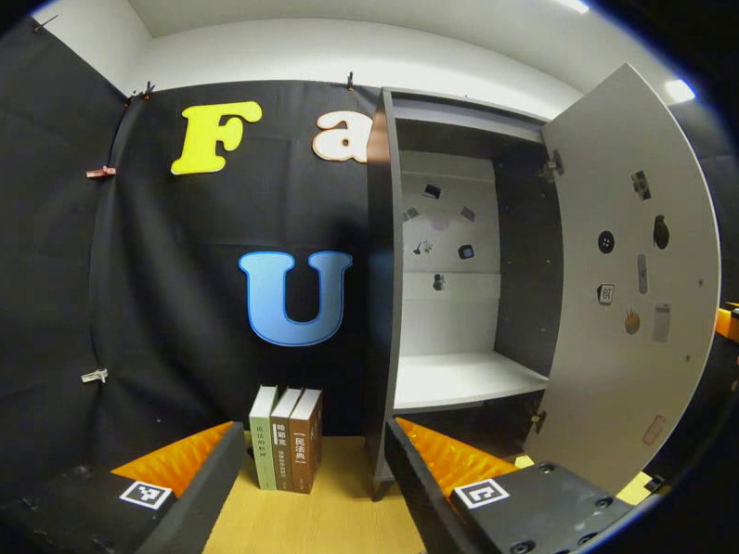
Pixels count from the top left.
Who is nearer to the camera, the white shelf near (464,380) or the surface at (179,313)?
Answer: The white shelf near (464,380), I think.
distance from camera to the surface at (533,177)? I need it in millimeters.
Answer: It's roughly 606 millimeters from the lens.
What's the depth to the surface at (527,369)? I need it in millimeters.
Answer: 607 millimeters or so.
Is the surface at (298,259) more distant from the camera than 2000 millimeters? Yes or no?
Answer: no
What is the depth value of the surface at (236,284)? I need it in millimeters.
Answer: Close to 781 millimeters.
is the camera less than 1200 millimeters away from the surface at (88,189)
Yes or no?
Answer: yes
